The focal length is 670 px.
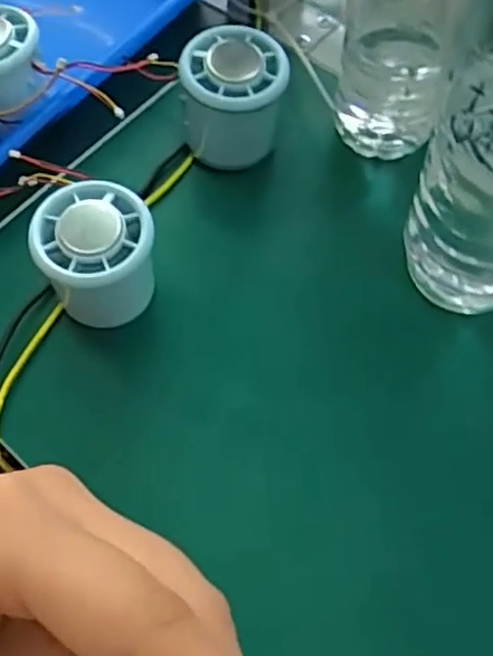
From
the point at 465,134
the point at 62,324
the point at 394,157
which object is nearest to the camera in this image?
the point at 465,134

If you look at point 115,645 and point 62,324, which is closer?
point 115,645

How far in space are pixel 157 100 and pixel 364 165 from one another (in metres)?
0.14

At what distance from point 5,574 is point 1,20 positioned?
1.091ft

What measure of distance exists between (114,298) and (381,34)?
20.2cm

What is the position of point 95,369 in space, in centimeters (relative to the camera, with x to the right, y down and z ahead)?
(-8.1, 2.2, 35.4)

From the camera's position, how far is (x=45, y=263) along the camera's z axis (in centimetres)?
29.9

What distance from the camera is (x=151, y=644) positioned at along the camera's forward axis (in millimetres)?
124

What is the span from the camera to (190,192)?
38.7 centimetres

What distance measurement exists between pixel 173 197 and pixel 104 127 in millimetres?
64

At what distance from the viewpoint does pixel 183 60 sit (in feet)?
1.15

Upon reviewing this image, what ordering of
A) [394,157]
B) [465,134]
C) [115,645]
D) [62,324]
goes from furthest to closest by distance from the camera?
1. [394,157]
2. [62,324]
3. [465,134]
4. [115,645]

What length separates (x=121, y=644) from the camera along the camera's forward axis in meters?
0.12

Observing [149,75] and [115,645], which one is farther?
[149,75]

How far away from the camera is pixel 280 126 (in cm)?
39.2

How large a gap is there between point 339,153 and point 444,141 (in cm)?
13.0

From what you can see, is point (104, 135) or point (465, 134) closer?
point (465, 134)

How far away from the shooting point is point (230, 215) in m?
0.38

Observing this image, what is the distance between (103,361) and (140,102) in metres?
0.17

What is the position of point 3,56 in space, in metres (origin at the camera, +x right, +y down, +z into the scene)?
(-0.132, -0.148, 0.356)

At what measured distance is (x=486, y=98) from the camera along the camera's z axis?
236 mm

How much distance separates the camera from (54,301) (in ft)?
1.15

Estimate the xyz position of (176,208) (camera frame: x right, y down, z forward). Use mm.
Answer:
(-41, -69, 382)
